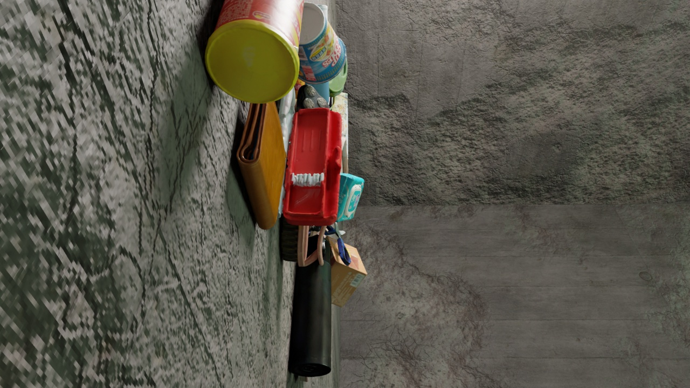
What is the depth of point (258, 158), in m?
0.516
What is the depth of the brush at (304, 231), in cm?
75.0
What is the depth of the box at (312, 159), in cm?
68.7
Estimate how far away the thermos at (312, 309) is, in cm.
86.7
